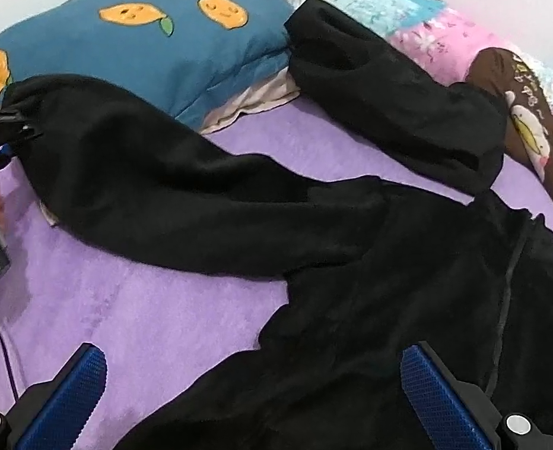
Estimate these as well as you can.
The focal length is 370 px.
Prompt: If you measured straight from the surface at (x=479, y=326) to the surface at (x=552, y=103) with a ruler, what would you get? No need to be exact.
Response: 82cm

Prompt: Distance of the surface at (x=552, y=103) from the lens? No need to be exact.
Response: 78cm

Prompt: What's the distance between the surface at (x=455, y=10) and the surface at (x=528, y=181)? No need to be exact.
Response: 62cm

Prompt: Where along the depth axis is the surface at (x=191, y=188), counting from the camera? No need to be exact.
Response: 41cm

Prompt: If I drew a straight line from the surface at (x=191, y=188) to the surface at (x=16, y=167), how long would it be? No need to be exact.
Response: 30cm

